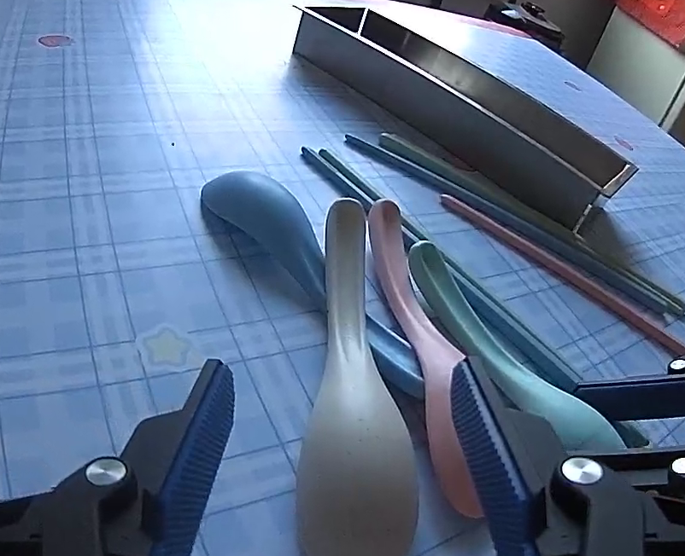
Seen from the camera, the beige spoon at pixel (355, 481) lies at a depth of 139 mm.
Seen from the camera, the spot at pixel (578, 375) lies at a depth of 215 mm.
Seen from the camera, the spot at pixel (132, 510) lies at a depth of 72 mm.
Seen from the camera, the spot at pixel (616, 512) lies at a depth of 66 mm.
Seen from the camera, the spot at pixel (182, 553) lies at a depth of 75 mm.
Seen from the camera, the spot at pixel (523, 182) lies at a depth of 321 mm.
